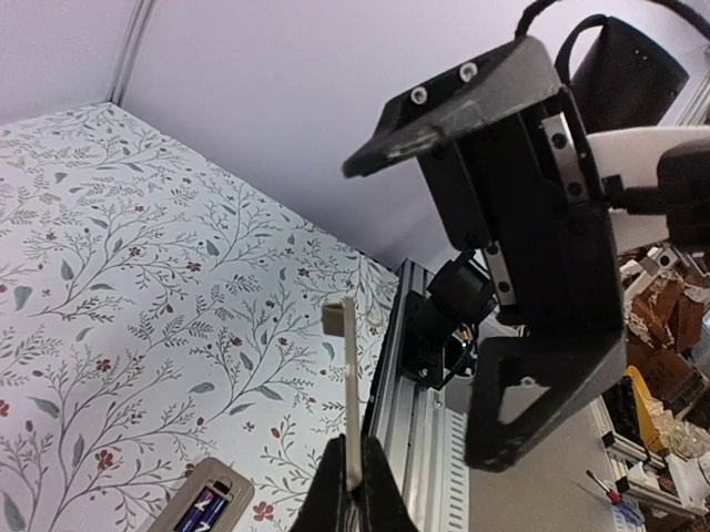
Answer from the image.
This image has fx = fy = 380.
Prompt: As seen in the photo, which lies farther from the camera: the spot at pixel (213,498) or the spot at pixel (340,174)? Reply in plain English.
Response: The spot at pixel (340,174) is farther.

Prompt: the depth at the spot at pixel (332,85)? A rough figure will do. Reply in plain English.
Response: I'd estimate 24 inches.

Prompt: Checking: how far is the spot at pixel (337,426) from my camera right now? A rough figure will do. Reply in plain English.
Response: It's about 14 inches away.

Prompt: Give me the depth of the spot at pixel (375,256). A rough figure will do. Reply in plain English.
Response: It's about 30 inches away.

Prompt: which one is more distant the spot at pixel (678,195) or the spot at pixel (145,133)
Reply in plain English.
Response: Farther: the spot at pixel (145,133)

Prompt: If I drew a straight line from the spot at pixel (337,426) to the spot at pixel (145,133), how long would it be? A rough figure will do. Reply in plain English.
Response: Approximately 24 inches.

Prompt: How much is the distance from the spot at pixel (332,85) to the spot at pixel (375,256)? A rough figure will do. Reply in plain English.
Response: The distance is about 13 inches.

